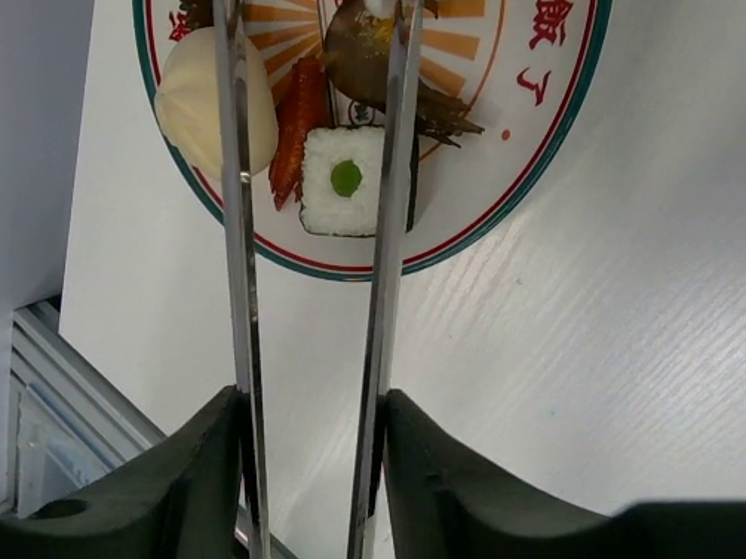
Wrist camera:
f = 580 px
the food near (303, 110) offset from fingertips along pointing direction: 5.2 in.
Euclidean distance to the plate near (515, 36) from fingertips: 5.5 in.
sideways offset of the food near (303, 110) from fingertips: Left 0.3 in.
